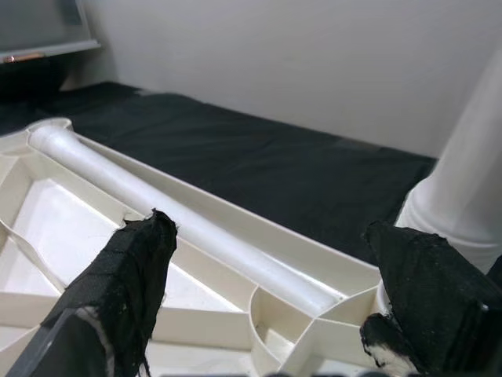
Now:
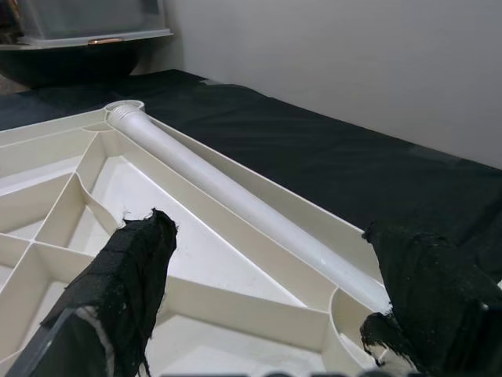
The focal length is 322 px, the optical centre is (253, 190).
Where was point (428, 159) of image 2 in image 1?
[354, 151]
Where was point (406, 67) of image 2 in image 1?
[326, 66]
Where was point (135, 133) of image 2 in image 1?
[61, 154]
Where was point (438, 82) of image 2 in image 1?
[355, 78]
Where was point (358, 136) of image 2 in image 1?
[289, 134]
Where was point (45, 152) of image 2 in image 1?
out of view
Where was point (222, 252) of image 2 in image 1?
hidden
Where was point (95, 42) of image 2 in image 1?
[12, 59]
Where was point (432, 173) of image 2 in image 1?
[357, 164]
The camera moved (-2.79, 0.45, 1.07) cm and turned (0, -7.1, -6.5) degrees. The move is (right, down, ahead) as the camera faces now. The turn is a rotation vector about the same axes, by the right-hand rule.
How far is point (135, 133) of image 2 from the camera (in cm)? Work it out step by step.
Same point in image 1: (61, 154)
Lens distortion: small
Without the rotation = (61, 154) rotated by (0, 7.1, 6.5) degrees = (116, 138)
Shift in x = 116 − 135 = -19 px
Pixels from centre = 116 − 253 = -137 px
Depth = (focal length × move right − pixels from centre × move ahead) / shift = (322 × (-2.79) − (-137) × 1.07) / (-19) = (-898.38 − (-146.59)) / (-19) = -751.79 / (-19) = 39.6 cm
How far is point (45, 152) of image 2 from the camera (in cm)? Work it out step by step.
Same point in image 1: out of view, so can't triangulate
Depth by eye ≈ 37.1 cm
